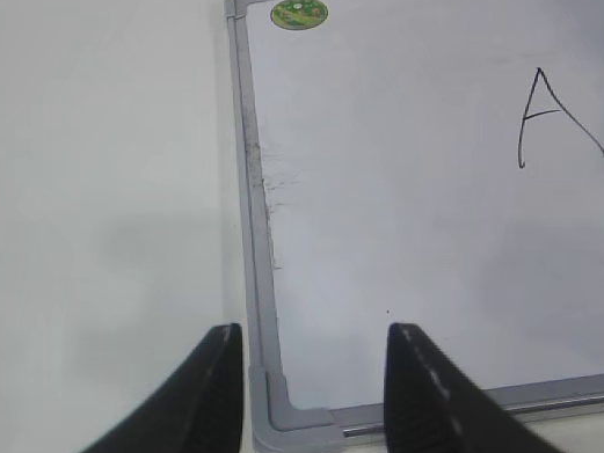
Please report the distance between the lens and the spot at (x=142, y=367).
About 33.7 centimetres.
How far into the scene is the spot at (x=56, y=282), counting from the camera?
About 37.9 centimetres.
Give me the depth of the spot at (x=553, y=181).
About 39.5 centimetres.
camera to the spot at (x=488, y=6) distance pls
About 52.6 centimetres.
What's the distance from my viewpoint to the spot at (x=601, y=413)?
About 30.6 centimetres.
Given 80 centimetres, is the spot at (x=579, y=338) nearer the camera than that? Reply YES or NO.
YES.
